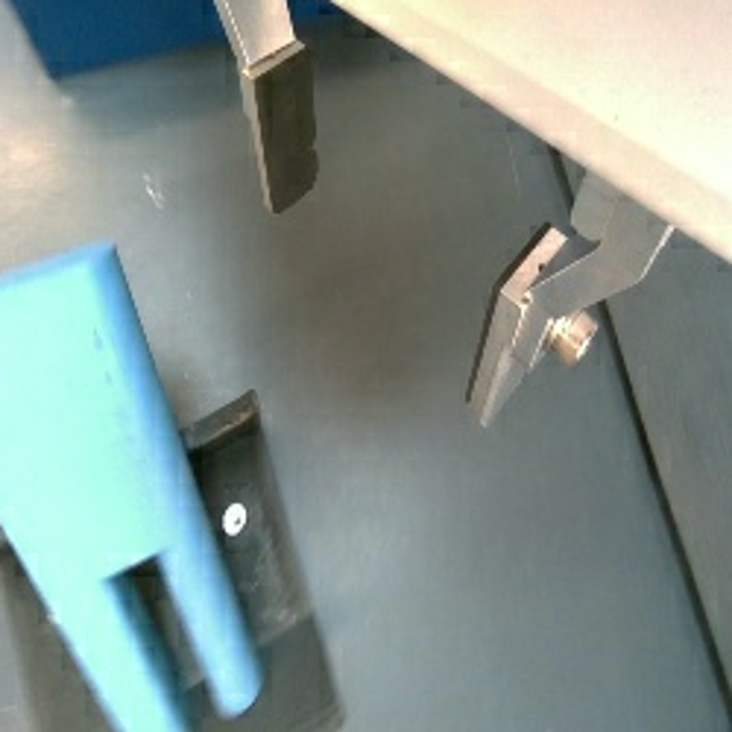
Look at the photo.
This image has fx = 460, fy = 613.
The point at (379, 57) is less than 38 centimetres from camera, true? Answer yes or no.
yes
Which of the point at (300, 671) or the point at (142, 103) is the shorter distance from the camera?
the point at (300, 671)
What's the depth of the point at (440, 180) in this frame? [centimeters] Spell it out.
twenty-seven centimetres
